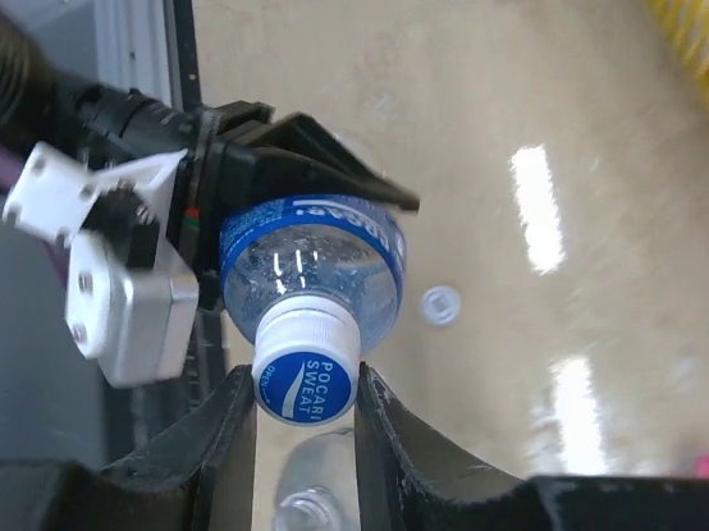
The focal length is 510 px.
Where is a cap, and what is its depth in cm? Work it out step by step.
Position in the image: (309, 338)
Edge pixels: (300, 423), (312, 296)
Apparent span = sqrt((312 - 300)^2 + (423 - 296)^2) = 128 px
Physical span: about 3.6 cm
Depth = focal length * physical span / apparent span = 510 * 3.6 / 128 = 14.3 cm
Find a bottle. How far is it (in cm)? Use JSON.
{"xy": [311, 265], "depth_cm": 16.3}
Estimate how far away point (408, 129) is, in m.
0.422
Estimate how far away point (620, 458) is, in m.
0.347
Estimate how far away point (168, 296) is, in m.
0.151
